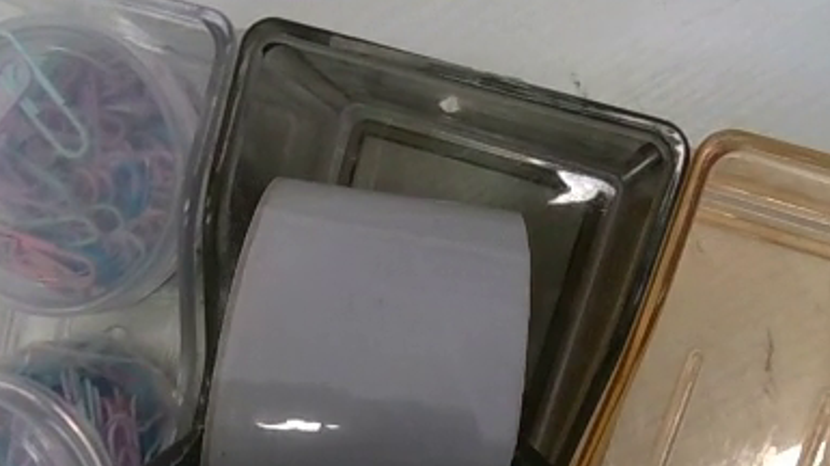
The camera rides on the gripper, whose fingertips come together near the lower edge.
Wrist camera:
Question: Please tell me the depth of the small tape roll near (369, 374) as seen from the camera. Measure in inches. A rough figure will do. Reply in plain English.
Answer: It's 5 inches away.

